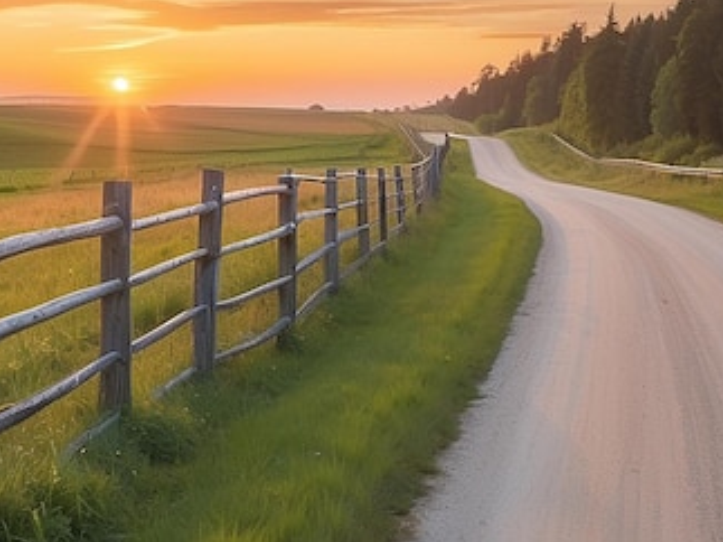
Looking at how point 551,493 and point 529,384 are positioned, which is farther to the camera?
point 529,384

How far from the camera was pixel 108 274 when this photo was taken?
7.93 meters

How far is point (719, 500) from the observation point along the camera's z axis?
288 inches

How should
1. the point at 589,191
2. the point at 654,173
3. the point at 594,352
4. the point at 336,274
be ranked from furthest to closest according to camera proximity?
1. the point at 654,173
2. the point at 589,191
3. the point at 336,274
4. the point at 594,352

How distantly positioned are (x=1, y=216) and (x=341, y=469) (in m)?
22.9

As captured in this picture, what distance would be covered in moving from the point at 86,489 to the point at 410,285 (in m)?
10.6

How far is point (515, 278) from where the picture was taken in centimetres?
1766

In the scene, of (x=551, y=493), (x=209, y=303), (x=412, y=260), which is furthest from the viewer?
(x=412, y=260)

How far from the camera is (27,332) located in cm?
1065

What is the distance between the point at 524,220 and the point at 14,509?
23.4 meters

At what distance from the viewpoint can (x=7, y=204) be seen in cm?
3547

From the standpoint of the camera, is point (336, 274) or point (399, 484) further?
point (336, 274)

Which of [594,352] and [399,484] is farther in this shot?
[594,352]

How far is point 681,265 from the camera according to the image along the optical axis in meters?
19.4

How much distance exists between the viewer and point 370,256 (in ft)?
59.6

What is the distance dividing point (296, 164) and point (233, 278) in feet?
189

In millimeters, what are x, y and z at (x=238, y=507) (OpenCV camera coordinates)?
(-622, 1188, 6470)

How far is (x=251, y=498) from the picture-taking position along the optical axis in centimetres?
663

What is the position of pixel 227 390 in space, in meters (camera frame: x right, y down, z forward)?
(-1.01, 0.89, 9.56)

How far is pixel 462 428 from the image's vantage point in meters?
9.06

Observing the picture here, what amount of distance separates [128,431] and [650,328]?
7.24 m

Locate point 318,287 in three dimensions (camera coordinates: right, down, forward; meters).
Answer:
(-0.49, 0.19, 14.50)

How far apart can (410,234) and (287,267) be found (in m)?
11.3
